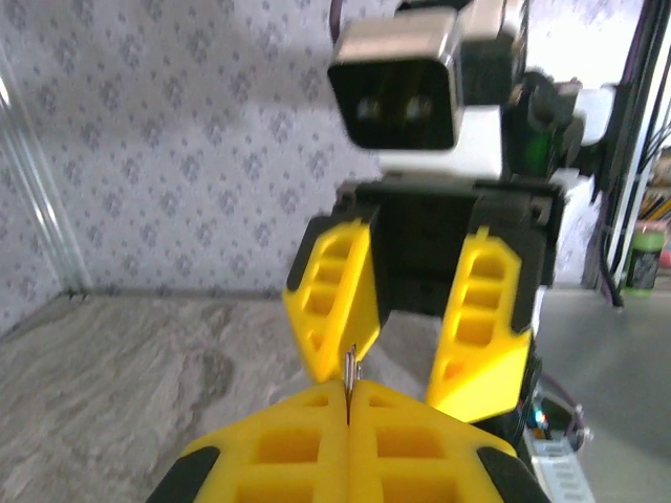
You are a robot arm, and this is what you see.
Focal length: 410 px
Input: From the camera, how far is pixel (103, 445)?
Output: around 478 mm
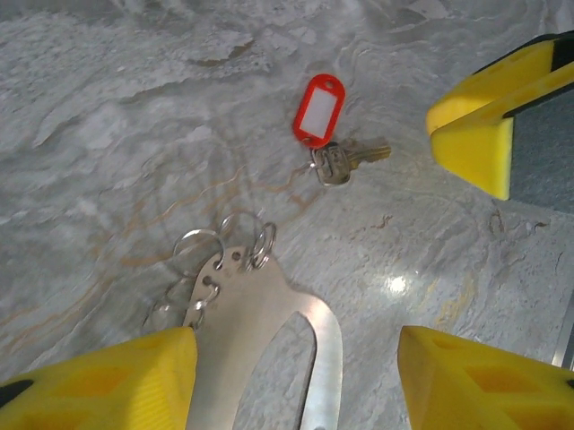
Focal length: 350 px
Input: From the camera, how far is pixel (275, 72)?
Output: around 194 mm
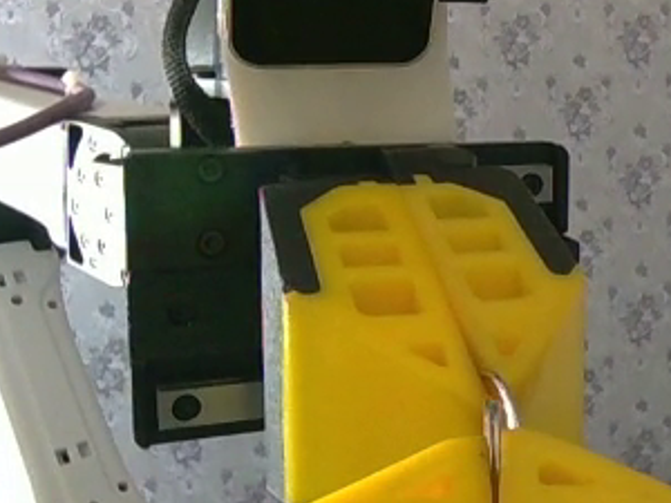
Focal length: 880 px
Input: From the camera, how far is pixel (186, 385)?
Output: around 193 mm
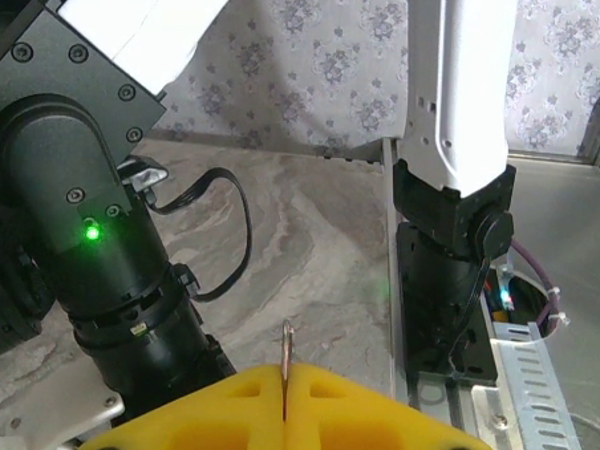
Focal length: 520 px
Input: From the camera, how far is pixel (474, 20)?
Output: around 296 mm
